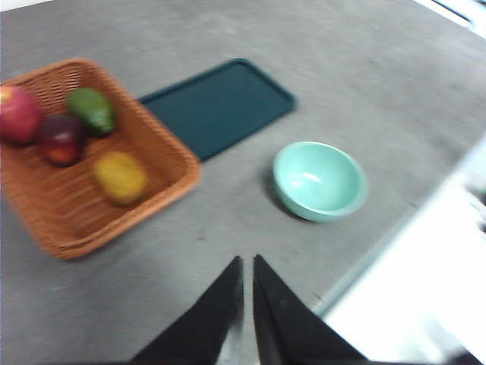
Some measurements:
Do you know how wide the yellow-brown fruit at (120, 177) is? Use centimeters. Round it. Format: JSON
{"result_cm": 5}
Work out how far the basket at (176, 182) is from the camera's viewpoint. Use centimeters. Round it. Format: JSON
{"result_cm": 45}
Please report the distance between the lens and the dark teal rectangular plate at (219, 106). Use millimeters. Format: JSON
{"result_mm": 587}
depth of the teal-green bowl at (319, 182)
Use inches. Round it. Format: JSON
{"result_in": 20}
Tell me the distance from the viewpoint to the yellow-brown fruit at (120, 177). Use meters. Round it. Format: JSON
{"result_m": 0.41}
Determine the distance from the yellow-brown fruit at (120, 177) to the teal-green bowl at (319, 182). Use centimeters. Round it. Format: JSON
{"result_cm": 27}
